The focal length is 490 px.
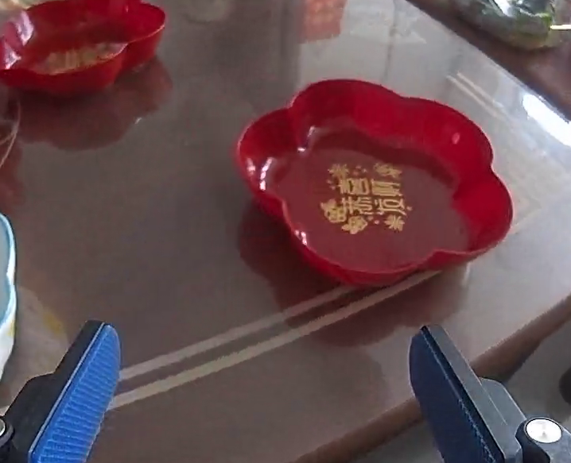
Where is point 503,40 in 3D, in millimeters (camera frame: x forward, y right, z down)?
(644, 331, -279)

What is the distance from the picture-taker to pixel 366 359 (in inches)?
10.18

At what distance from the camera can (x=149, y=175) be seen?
0.338 metres

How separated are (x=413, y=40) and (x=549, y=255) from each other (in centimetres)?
29.8

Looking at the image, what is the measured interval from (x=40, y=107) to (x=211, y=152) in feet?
0.560

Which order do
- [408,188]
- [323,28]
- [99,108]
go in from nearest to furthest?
[408,188] < [99,108] < [323,28]

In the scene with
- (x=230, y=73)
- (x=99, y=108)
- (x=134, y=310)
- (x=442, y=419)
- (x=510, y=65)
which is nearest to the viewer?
(x=442, y=419)

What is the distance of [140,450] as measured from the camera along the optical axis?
21.6 centimetres

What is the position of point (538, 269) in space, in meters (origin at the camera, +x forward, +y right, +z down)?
(0.305, 0.174, 0.028)

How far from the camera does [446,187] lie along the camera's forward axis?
0.338m

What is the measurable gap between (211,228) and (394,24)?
363 millimetres

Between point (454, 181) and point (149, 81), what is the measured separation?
0.903 feet

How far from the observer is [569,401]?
0.739m

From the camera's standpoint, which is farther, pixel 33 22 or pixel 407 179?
pixel 33 22

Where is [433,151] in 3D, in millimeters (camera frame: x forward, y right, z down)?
(357, 112, -60)

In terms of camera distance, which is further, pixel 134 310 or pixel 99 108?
pixel 99 108

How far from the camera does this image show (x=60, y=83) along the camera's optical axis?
365mm

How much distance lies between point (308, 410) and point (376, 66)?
1.122 ft

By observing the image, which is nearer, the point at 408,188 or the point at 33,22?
the point at 408,188

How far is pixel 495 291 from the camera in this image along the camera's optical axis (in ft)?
0.960

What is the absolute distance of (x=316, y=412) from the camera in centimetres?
23.7

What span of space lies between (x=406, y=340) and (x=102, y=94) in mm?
321

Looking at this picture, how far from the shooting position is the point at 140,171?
0.339 meters
